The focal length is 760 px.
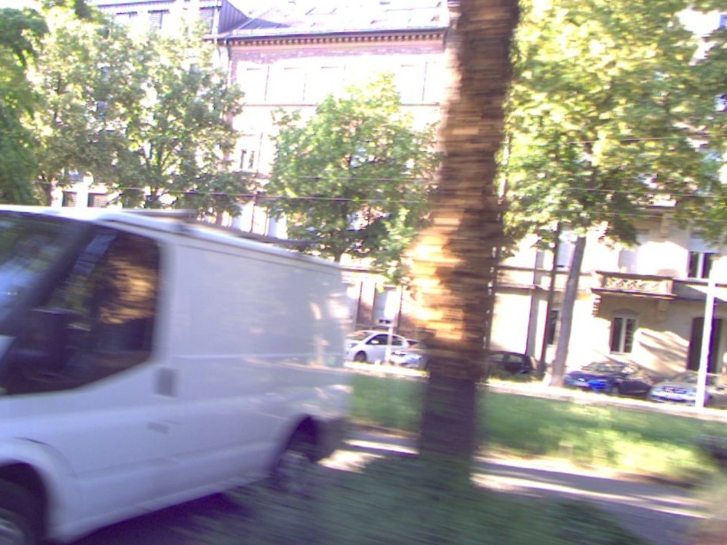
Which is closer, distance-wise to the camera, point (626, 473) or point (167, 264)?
point (167, 264)

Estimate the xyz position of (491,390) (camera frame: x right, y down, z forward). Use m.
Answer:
(0.74, 0.68, 4.64)

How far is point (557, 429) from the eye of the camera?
9811 mm

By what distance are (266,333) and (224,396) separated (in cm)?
63

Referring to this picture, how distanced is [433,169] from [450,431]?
5.15 feet

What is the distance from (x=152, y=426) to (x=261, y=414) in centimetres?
119

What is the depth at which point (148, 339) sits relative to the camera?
4188mm

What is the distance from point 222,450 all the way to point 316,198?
93.3 feet

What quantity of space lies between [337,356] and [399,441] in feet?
11.6

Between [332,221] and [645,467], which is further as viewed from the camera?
[332,221]

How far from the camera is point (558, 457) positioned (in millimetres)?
9157

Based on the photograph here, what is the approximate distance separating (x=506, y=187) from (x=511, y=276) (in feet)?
1.69

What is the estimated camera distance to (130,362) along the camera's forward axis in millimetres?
3943

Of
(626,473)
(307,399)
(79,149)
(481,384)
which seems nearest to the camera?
(481,384)

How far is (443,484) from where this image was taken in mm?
4482

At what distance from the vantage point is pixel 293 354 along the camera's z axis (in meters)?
5.58

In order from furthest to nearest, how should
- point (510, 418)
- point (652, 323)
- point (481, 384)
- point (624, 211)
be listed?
point (652, 323)
point (624, 211)
point (510, 418)
point (481, 384)

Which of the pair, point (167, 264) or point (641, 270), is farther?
point (641, 270)

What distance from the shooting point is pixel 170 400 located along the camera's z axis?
13.9ft

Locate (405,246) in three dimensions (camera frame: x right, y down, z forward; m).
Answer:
(1.38, -0.85, 27.36)

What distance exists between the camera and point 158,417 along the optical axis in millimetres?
4132

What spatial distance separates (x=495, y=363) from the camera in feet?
15.3

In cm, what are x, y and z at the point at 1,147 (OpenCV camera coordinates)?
(-845, -285, 1692)
